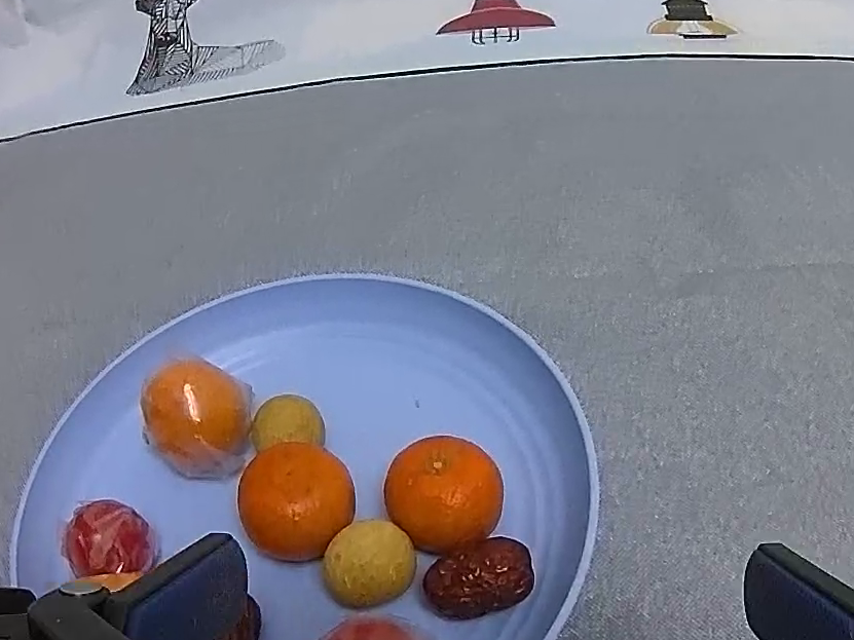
Operator: If this image were a map with north pointing down, which of the wrinkled red date or the small yellow-green fruit @ (288, 424) would lie further north?
Robot: the wrinkled red date
Operator: If a cloth were dragged sideways across the view toward the left, which would be the final one it met, the wrinkled red date or the small yellow-green fruit @ (288, 424)?
Robot: the small yellow-green fruit
Operator: Excluding the object nearer the right edge of the view, which one remains, the wrinkled red date or the plastic-wrapped orange @ (195, 419)?
Robot: the plastic-wrapped orange
